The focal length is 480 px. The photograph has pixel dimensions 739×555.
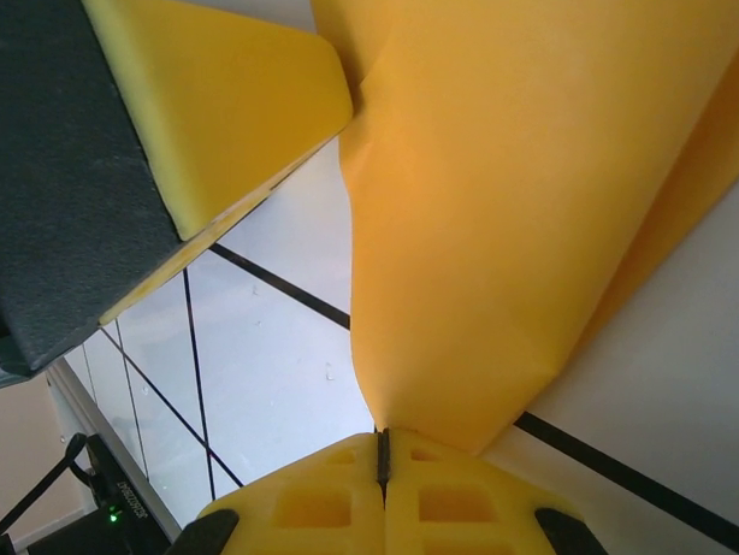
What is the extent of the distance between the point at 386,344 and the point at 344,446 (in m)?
0.02

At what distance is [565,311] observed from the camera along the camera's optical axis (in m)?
0.07

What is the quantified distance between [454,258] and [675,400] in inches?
1.43

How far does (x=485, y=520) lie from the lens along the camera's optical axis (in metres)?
0.07

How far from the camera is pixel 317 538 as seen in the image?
5.7cm

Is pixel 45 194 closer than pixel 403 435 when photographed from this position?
Yes

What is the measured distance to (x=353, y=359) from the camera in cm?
10.6

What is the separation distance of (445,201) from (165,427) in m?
0.23

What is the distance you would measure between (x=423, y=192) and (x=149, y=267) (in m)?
0.04

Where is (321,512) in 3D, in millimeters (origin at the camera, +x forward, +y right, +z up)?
(71, -7, -35)

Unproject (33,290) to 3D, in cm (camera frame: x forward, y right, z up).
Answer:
(7.0, -5.0, -0.2)

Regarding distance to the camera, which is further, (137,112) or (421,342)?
(421,342)

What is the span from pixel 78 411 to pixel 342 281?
46.3cm

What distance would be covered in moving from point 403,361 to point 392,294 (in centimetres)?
1.3

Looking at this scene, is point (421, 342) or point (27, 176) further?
point (421, 342)

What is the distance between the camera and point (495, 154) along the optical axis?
67 millimetres

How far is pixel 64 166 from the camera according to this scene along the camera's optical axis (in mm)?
66

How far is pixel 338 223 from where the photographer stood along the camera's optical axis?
10.3 cm

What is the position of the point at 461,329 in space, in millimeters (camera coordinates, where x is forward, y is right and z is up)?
(79, 15, -9)

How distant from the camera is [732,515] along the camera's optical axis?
6.1 centimetres

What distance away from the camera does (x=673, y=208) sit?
56 mm
